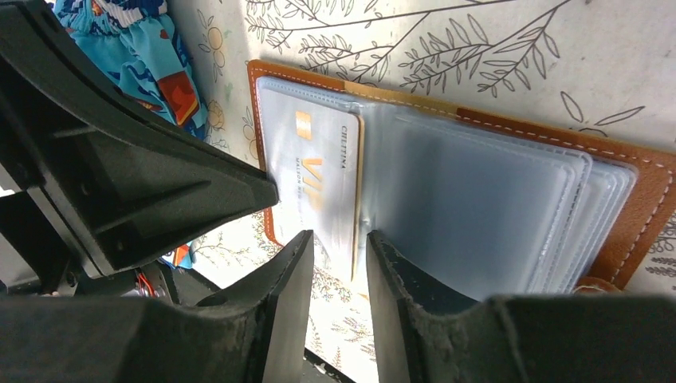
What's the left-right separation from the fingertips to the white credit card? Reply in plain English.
0.5 inches to the left to line up with the white credit card.
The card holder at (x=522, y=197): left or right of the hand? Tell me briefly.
right
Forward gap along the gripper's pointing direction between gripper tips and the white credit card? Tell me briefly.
It's 1.2 inches.
